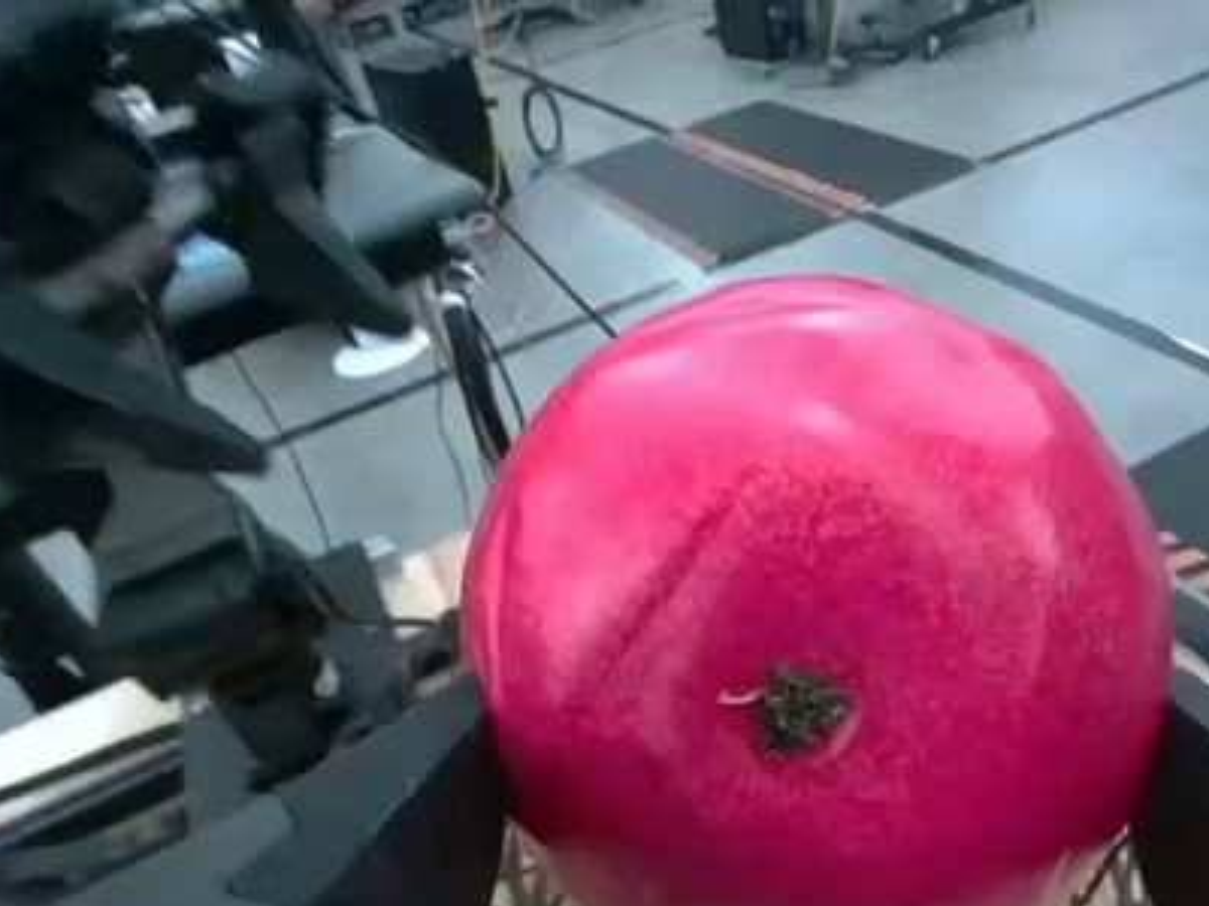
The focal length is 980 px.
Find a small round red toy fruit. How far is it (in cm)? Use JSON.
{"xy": [817, 590], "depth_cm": 8.6}
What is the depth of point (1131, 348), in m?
2.30
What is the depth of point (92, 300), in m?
0.28
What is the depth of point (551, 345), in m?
2.79
